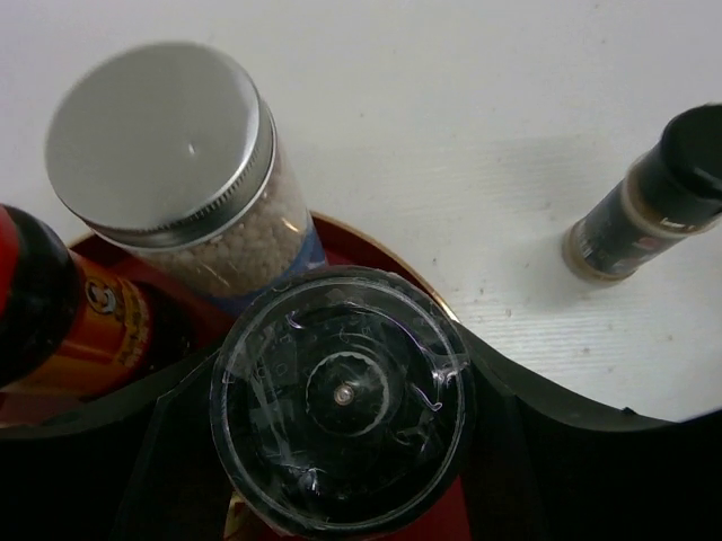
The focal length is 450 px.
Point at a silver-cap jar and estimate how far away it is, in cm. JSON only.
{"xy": [164, 152], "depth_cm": 11.1}
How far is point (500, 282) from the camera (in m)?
0.25
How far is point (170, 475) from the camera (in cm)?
8.2
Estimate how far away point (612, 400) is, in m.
0.23
